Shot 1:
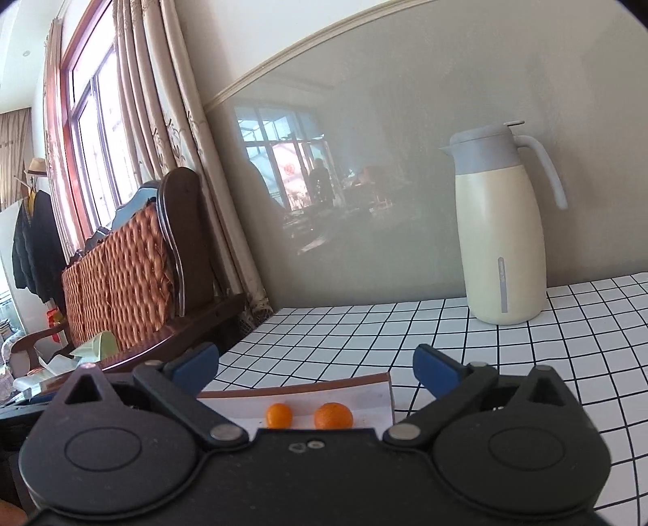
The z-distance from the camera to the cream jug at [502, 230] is 12.9 inches.
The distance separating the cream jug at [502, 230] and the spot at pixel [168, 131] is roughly 30.6 inches.
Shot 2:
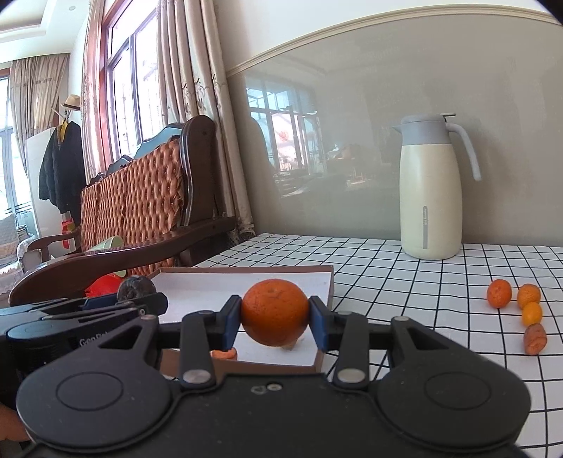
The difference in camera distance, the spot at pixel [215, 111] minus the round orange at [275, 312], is 24.9 inches.
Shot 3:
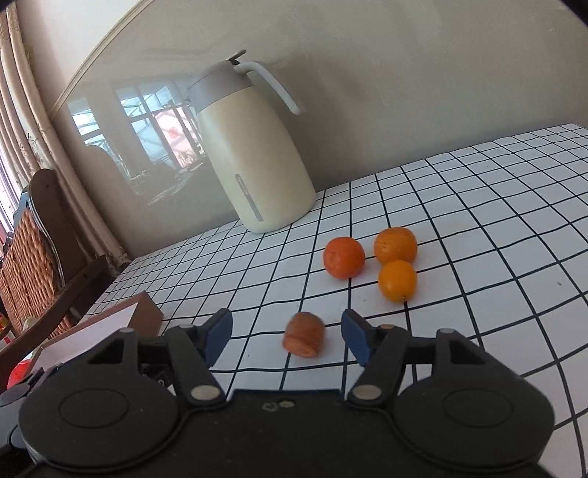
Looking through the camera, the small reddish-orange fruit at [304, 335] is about 7.3 inches away.
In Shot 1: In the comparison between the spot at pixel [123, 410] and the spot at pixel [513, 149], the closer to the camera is the spot at pixel [123, 410].
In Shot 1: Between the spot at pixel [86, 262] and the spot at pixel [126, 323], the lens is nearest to the spot at pixel [126, 323].
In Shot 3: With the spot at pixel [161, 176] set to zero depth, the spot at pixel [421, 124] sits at -6.8 inches.
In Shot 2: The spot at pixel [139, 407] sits 1.6 inches from the camera.
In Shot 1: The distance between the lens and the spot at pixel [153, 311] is 25.8 inches.
